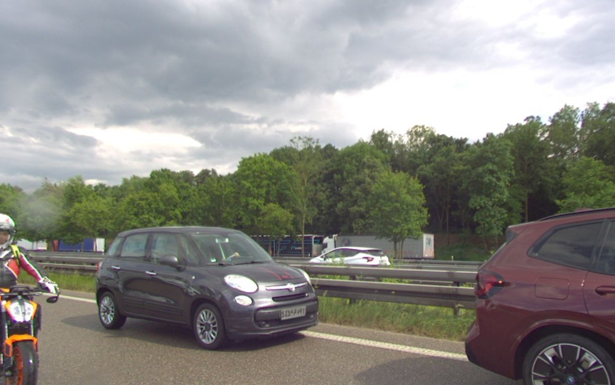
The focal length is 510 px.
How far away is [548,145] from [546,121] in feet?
26.2

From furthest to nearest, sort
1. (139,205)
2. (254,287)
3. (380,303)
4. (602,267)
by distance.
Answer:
(139,205) → (380,303) → (254,287) → (602,267)

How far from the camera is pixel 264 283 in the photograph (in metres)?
6.37

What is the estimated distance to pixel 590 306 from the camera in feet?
11.6

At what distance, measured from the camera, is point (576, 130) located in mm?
61544

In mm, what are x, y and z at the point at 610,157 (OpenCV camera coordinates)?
(41439, -4615, 69159)

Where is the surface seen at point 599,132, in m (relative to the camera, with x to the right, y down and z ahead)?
(41.54, -8.22, 72.37)

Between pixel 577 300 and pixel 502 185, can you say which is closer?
pixel 577 300

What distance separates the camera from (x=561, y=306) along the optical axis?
12.2 ft

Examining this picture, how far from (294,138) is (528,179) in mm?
36489

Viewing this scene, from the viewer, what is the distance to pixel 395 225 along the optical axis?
43.6 metres

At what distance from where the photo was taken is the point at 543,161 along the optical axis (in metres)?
73.7

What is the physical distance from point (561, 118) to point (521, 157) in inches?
297

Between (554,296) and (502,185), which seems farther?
(502,185)

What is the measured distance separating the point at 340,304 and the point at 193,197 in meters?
54.9

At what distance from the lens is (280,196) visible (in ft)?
189

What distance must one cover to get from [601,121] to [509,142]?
417 inches

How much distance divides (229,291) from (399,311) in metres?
3.08

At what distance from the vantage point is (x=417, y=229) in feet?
145

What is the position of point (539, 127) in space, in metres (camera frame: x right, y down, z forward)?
(31.56, -8.60, 69.38)

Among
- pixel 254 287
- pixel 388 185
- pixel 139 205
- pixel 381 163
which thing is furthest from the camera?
pixel 381 163

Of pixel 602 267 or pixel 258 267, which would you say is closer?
pixel 602 267

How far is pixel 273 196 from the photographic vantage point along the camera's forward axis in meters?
54.0
